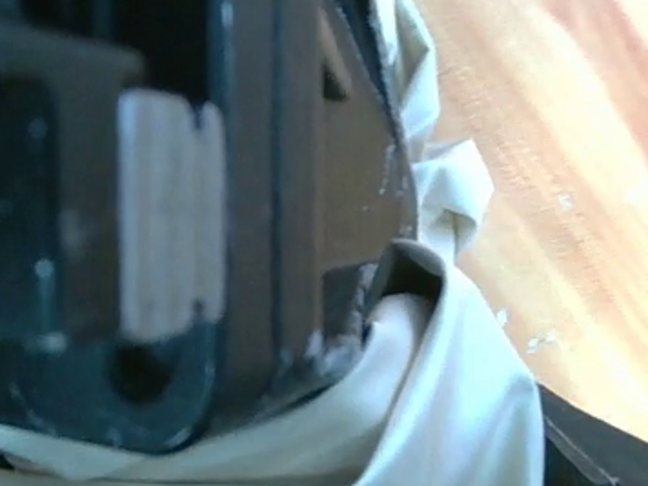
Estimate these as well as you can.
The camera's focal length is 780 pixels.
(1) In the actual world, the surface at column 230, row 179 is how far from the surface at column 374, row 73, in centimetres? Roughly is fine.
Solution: 6 centimetres
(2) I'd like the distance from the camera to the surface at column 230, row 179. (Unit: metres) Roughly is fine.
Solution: 0.04 metres
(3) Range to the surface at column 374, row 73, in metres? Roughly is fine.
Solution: 0.10 metres
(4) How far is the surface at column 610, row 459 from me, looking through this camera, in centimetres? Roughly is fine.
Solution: 9 centimetres
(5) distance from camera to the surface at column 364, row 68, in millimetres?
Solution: 94 millimetres
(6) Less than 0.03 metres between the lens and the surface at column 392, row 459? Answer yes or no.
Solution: no
